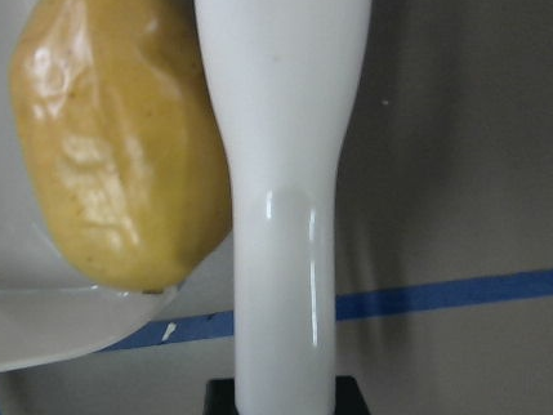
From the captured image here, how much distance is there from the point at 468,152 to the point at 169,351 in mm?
126

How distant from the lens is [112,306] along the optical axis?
8.17 inches

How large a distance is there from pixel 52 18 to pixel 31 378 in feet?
0.482

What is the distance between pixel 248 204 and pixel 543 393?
151 mm

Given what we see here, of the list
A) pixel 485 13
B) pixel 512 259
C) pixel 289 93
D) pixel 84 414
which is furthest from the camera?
pixel 84 414

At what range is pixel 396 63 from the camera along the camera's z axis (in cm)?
18.7

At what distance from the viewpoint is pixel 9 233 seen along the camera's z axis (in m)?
0.204

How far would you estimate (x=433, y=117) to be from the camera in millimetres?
192

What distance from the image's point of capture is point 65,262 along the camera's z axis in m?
0.206

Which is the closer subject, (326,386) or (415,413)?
(326,386)

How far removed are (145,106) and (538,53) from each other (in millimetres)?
121

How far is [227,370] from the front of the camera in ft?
0.729

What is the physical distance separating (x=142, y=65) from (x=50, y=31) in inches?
1.00

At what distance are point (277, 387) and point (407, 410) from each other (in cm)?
11.3

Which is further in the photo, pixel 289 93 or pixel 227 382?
pixel 227 382

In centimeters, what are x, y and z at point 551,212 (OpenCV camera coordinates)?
(8.8, 0.1, 19.9)

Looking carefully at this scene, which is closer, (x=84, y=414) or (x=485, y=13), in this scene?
(x=485, y=13)

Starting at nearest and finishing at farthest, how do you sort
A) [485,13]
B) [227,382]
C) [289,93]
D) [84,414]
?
[289,93] → [227,382] → [485,13] → [84,414]

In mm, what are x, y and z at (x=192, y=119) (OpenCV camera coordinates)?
(-20, -21, 141)

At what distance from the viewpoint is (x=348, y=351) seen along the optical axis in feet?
0.713

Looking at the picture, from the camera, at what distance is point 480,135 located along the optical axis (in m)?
0.193

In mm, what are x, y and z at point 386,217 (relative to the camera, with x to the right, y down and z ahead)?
(36, 3, 202)

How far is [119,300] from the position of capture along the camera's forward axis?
209 millimetres
